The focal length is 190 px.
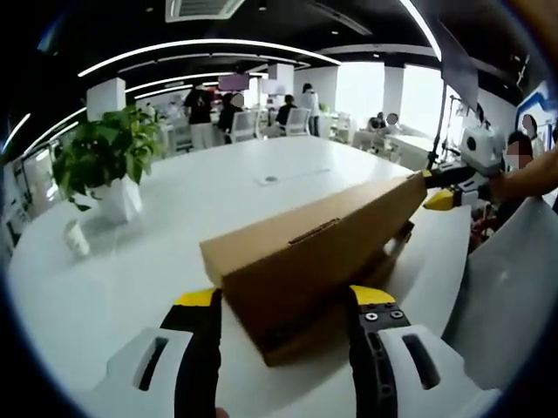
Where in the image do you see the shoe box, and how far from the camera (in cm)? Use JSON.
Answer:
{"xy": [305, 270], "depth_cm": 10.3}

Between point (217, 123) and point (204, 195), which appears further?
point (217, 123)

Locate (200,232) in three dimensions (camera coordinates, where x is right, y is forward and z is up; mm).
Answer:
(-181, 362, -54)

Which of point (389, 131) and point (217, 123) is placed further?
point (389, 131)

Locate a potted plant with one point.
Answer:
[105, 161]

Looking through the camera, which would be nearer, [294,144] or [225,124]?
[294,144]

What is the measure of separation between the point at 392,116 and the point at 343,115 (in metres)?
1.574

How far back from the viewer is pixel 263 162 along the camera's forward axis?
74.2 centimetres

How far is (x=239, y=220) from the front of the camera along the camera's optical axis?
0.405 meters

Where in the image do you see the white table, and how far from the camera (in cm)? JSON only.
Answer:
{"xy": [131, 261], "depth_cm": 26.8}

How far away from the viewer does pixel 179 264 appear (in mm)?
285

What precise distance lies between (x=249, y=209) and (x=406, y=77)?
531.4 cm

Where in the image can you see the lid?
(323, 248)

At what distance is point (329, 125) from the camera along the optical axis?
13.497ft

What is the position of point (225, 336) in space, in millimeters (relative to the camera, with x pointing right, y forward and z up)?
(-79, 190, -170)

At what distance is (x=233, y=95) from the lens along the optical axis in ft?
8.042

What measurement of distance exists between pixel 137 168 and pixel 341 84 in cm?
610.3

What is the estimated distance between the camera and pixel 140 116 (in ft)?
1.138

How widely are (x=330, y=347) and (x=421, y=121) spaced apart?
5063mm

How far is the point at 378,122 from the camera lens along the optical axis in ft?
10.981

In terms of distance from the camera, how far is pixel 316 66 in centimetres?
502.6
